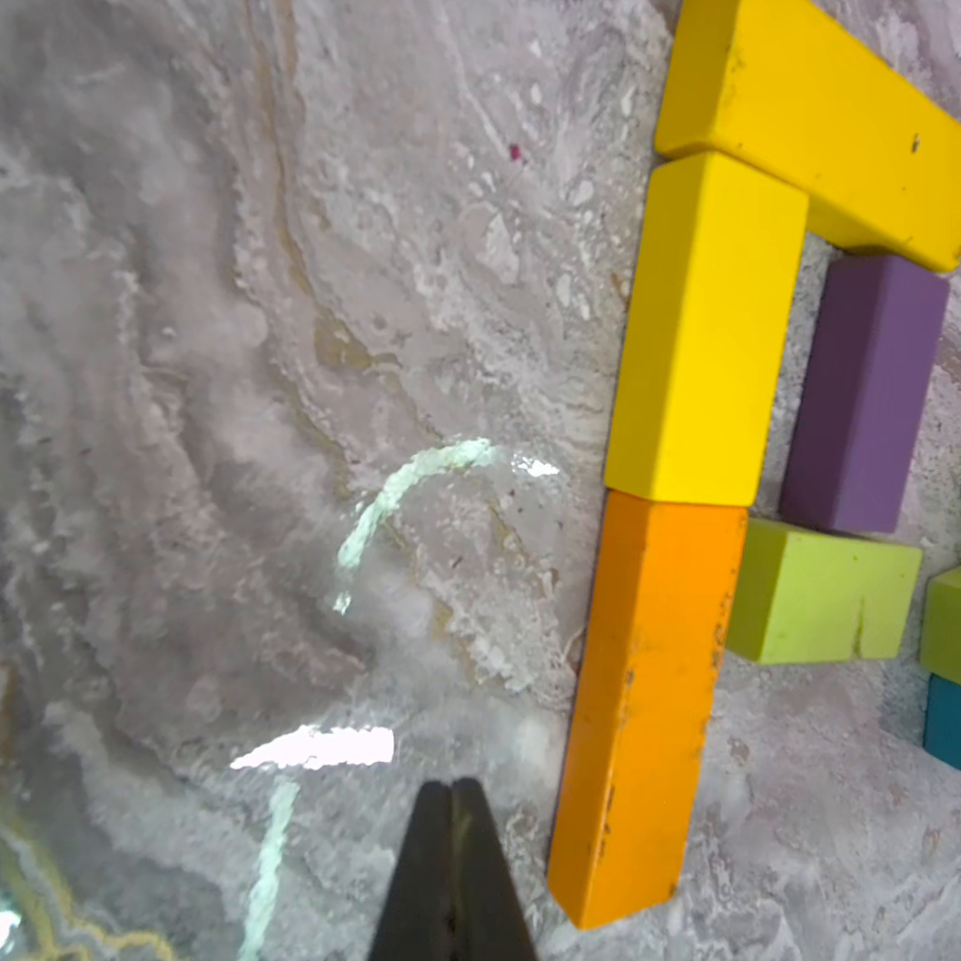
How far does the orange block at column 672, row 548 extend at its longest in centimeters? Return JSON.
=> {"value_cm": 8.6}
Jaw opening for the purple block at column 885, row 298 in centimeters? Return JSON.
=> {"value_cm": 3.0}
What's the z-distance of the purple block at column 885, row 298 from the camera in centimeters? Return JSON.
=> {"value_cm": 14.0}
What distance is the lime green block at column 824, row 589 from the camera at in centimeters? Return JSON.
=> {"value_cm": 14.6}
Depth estimate for the orange block at column 672, row 548, please. (Unit: centimeters) Return JSON.
=> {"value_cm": 12.2}
